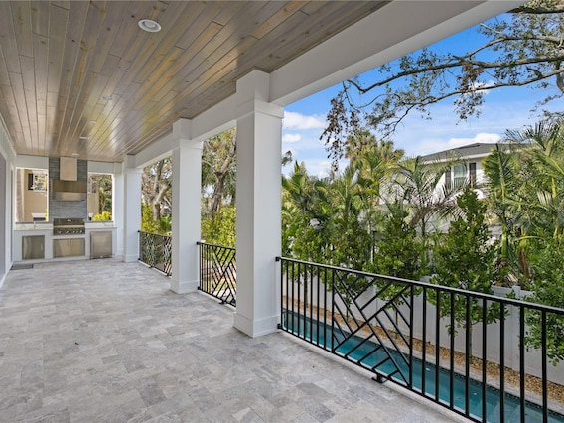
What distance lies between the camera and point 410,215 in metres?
4.86

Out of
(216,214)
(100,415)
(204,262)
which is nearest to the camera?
(100,415)

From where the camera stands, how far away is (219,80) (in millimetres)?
3702

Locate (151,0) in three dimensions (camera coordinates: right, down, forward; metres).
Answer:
(-0.88, -1.43, 2.26)

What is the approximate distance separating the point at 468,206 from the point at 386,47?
8.36 ft

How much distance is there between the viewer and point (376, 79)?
5.16 m

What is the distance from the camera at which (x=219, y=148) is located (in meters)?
9.73

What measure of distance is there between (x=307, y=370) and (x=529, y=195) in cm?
335

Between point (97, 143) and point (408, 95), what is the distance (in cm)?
615

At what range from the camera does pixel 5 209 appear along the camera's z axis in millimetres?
6509

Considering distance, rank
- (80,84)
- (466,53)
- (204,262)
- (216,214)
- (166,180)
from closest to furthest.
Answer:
(80,84) < (466,53) < (204,262) < (216,214) < (166,180)

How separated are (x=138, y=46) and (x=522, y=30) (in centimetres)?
466

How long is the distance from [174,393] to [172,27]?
2.77 metres

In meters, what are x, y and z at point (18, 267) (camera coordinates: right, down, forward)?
(-6.08, 1.29, 7.76)

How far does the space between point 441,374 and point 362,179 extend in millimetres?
2825

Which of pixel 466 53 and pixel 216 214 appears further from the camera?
pixel 216 214

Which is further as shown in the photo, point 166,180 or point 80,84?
point 166,180

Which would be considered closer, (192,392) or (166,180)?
(192,392)

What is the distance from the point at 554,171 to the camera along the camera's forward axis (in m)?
3.45

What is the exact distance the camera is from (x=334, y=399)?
2.33 m

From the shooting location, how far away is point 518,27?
168 inches

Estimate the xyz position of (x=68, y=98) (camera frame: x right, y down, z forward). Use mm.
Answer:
(-2726, -1438, 4277)

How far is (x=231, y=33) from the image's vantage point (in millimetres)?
2690
